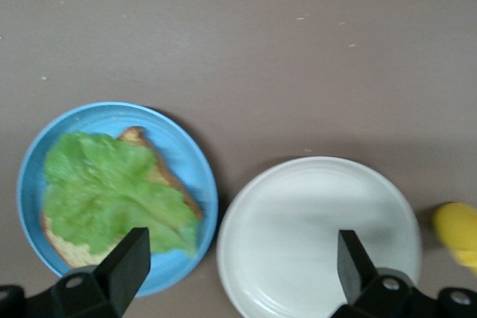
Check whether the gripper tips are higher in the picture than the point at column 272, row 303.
yes
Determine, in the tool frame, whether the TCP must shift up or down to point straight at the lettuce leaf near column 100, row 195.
down
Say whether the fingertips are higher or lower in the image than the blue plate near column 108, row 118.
lower
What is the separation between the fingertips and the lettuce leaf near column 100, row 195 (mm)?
206 mm
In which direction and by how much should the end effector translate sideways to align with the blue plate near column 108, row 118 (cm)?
15.1 cm left
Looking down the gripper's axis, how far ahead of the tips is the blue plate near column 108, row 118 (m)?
0.173 m
